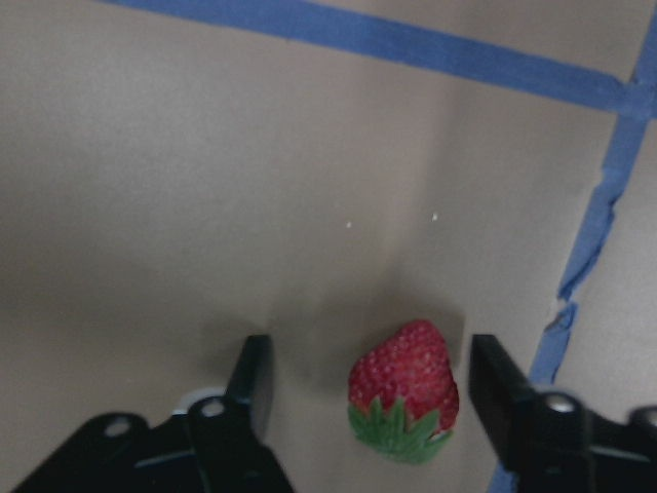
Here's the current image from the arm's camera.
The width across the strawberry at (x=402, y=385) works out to 3 centimeters.
